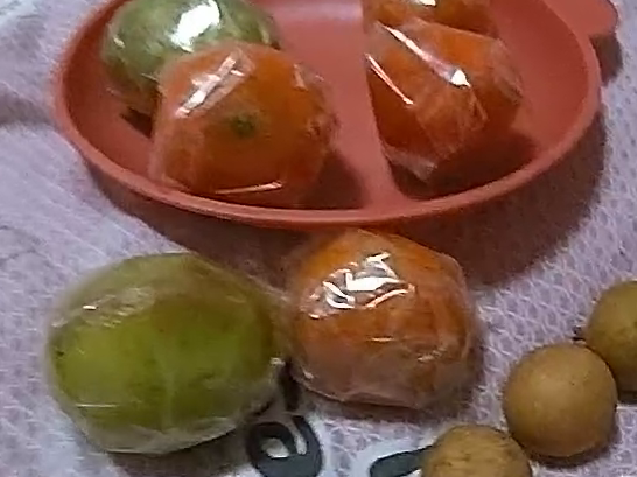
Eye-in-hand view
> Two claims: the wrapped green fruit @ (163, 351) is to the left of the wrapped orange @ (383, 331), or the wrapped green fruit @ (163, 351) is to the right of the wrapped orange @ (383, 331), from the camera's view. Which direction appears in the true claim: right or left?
left
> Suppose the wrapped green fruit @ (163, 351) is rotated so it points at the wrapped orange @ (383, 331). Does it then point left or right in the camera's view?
right
